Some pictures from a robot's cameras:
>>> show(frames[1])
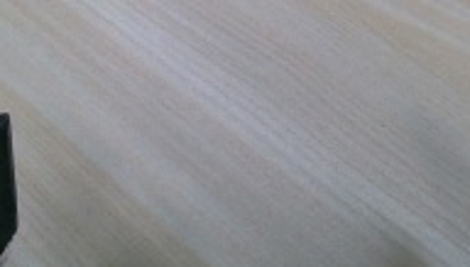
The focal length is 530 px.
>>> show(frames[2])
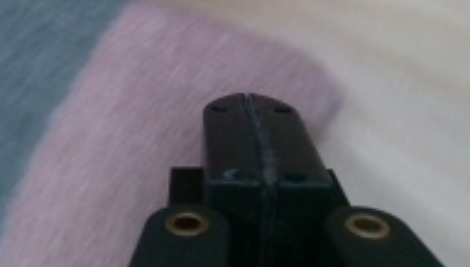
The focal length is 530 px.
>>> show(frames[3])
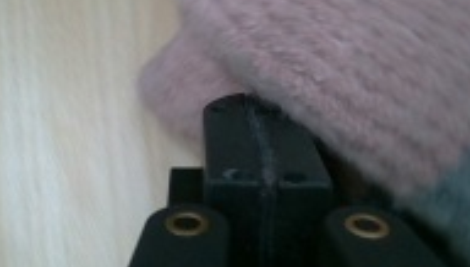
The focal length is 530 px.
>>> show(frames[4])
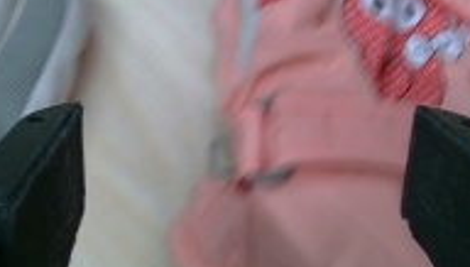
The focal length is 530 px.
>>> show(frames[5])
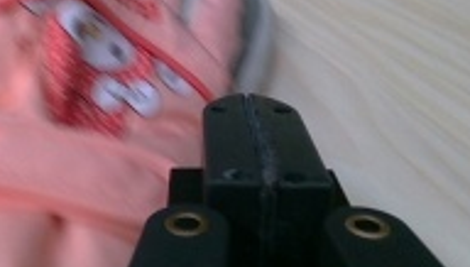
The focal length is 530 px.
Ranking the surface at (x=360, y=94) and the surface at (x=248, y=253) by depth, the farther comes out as the surface at (x=360, y=94).
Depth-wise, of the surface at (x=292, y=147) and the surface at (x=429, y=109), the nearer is the surface at (x=292, y=147).
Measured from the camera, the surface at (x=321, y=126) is 22.1 cm away.
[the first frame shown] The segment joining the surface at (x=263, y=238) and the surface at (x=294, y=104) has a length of 3.5 cm.
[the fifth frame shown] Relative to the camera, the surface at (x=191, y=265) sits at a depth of 6.3 cm.
